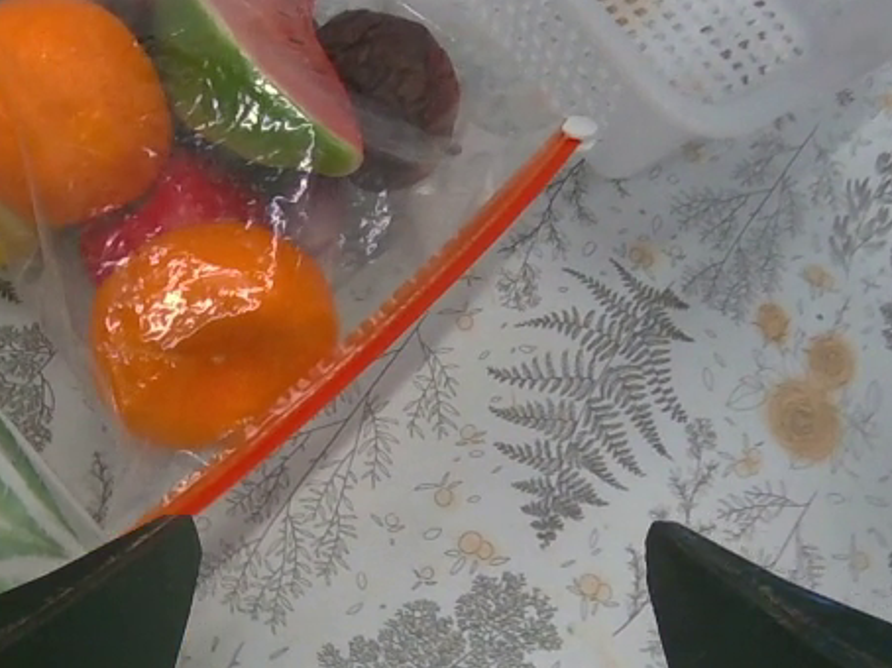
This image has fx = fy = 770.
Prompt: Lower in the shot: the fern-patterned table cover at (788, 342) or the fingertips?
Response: The fingertips

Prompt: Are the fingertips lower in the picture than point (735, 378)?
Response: Yes

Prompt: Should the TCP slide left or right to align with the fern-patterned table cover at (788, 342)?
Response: Right

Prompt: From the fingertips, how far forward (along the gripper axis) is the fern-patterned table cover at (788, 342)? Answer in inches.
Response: About 8.9 inches

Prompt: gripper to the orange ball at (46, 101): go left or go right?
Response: Left

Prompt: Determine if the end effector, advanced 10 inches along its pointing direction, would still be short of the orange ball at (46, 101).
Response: No

